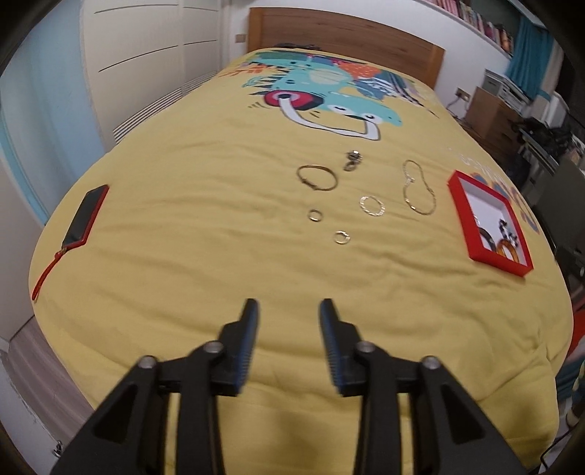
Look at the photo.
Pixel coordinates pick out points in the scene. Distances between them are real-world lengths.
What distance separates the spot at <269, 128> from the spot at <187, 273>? 371 millimetres.
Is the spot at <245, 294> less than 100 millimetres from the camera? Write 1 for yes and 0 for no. 0
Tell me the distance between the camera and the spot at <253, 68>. 897 millimetres.
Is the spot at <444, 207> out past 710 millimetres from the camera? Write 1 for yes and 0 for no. 0
